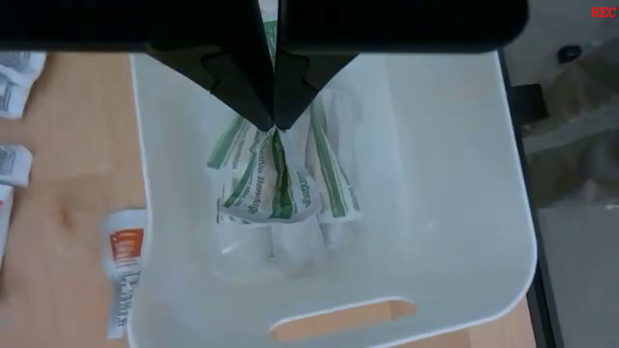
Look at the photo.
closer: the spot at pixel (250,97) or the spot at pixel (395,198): spot at pixel (250,97)
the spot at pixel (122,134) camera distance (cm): 16.8
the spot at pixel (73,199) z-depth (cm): 16.2
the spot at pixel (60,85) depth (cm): 16.6
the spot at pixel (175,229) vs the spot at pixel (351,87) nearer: spot at pixel (175,229)
